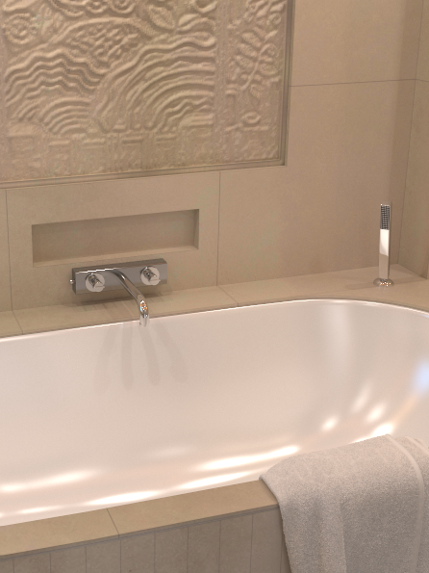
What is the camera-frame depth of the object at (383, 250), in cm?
256.2
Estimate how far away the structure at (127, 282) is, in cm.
241.3
